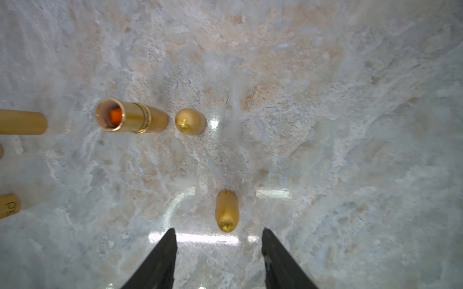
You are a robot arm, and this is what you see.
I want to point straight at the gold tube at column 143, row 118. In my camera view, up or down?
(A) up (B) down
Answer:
(A)
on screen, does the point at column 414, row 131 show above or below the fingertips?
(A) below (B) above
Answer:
(B)
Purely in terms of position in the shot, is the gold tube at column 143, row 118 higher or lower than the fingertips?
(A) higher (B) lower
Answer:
(A)
